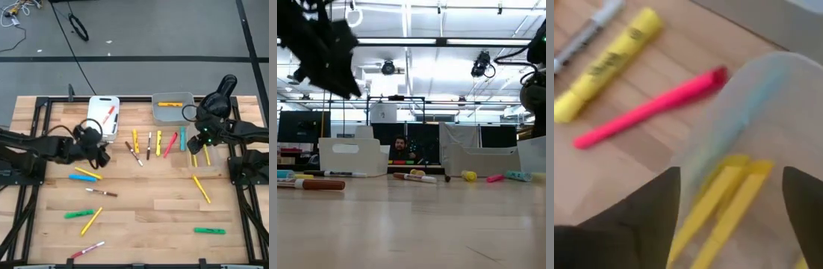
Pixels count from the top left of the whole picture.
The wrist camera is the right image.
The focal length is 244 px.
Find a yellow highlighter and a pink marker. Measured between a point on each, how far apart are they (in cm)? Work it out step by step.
Yellow highlighter: at (605, 66), depth ≈ 19.7 cm
Pink marker: at (652, 107), depth ≈ 19.4 cm
Difference across the image ≈ 5.2 cm
Depth difference = 19.7 − 19.4 = 0.3 cm
Total distance = √(difference across the image² + depth difference²) = √(5.2² + 0.3²) = 5.2 cm
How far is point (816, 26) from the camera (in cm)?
19.2
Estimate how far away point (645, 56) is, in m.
0.211
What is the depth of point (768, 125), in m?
0.188
